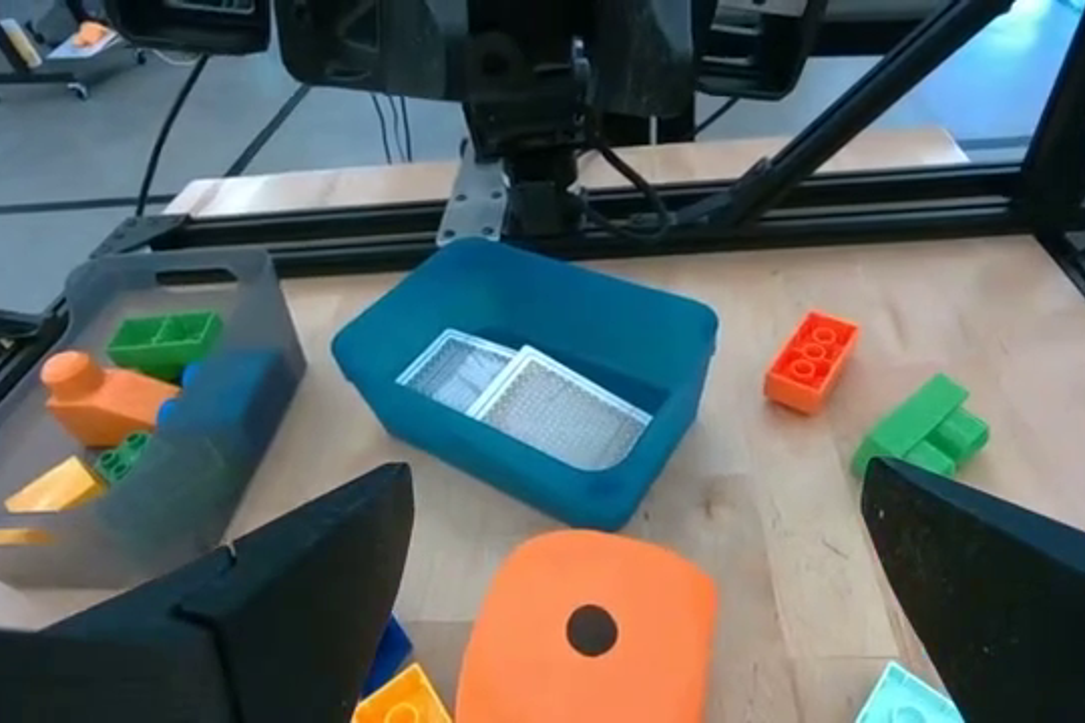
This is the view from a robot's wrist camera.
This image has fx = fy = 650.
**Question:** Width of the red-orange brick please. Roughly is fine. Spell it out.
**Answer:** four centimetres

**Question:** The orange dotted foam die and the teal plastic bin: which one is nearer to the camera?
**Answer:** the orange dotted foam die

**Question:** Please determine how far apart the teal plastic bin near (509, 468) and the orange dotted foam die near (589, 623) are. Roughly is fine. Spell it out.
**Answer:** twelve centimetres

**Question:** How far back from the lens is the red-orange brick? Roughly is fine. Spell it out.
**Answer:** thirty-seven centimetres

